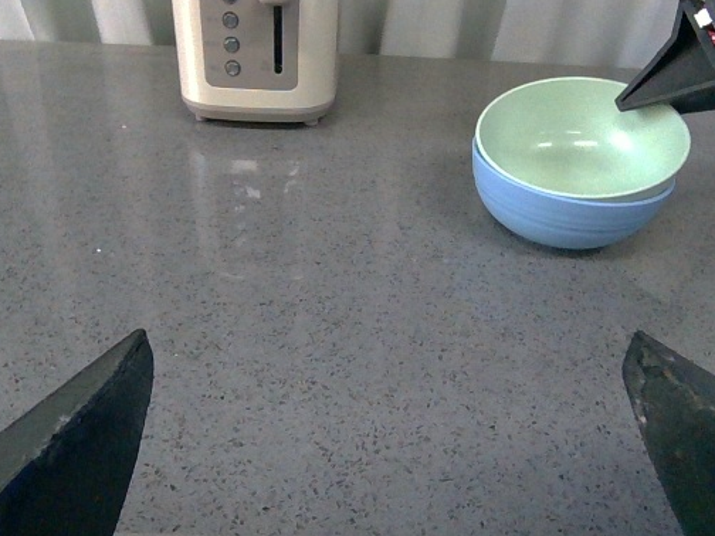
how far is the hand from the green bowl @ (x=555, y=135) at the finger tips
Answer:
389 mm
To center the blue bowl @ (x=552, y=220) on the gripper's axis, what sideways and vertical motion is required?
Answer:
right by 130 mm, down by 100 mm
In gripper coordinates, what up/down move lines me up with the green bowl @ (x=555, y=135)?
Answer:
down by 85 mm
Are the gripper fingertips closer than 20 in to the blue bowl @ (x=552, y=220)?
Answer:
yes
